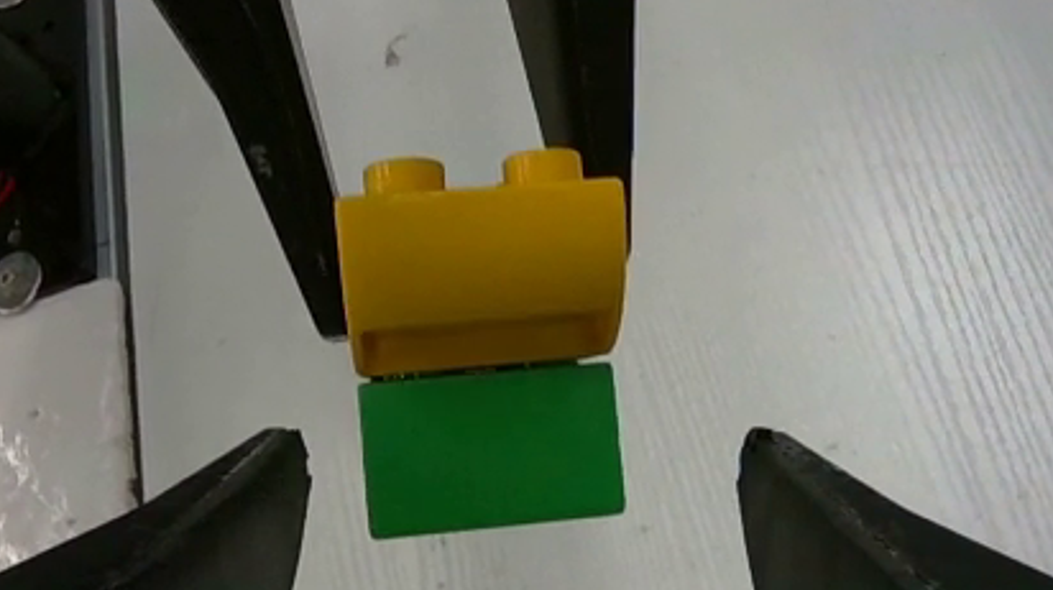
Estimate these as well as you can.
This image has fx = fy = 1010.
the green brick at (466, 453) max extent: 3.1 centimetres.
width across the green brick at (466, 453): 1.8 centimetres.
